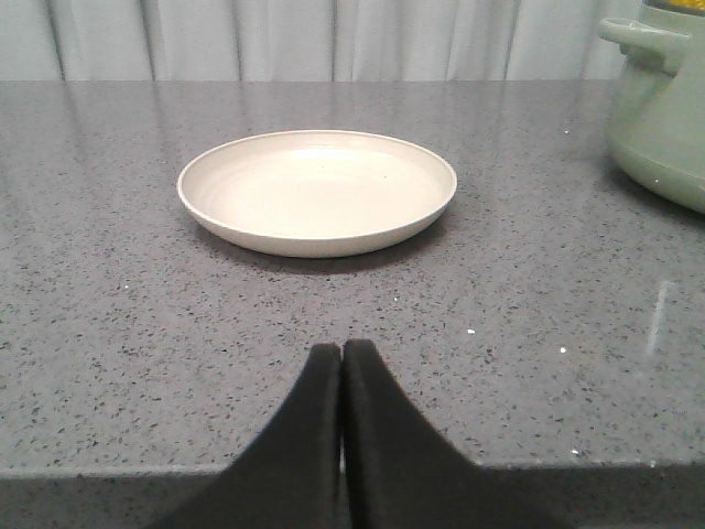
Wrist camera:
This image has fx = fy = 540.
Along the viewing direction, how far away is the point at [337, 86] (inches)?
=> 29.6 in.
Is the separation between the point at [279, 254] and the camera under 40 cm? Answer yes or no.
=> Yes.
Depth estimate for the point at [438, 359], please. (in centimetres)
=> 26.3 cm.
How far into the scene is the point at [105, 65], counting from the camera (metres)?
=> 0.764 m.
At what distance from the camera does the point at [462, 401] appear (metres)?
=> 0.240 m.
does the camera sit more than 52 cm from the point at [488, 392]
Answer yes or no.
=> No.
